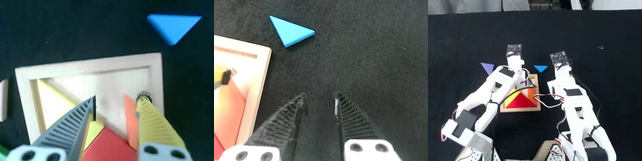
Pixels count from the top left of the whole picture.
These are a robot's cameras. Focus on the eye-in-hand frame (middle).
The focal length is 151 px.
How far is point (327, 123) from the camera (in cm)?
15.6
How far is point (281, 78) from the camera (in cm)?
15.6
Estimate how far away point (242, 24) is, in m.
0.158
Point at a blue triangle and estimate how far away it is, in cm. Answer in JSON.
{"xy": [292, 32], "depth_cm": 15.4}
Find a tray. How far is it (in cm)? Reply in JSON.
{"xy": [259, 77], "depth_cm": 15.1}
